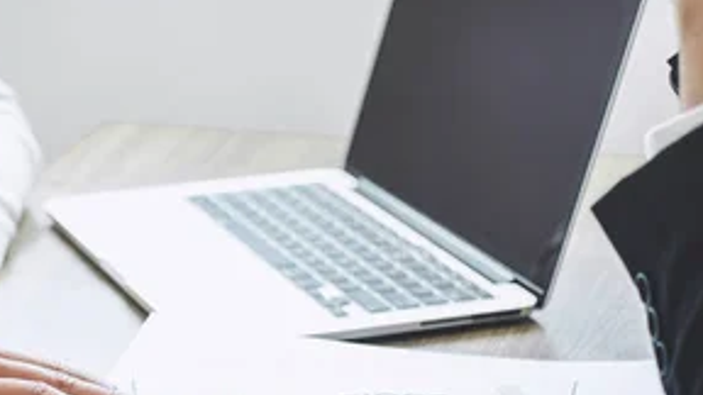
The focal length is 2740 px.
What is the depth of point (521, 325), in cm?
147.8
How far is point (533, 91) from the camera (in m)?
1.527
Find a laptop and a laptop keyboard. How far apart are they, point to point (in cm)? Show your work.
Laptop: pixel (413, 152), depth ≈ 164.6 cm
Laptop keyboard: pixel (338, 249), depth ≈ 158.0 cm
Gap across the image ≈ 7.7 cm
Depth gap = 164.6 - 158.0 = 6.6 cm
Distance = sqrt(gap across the image^2 + depth gap^2) = sqrt(7.7^2 + 6.6^2) = 10.1 cm
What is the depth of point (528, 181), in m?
1.513
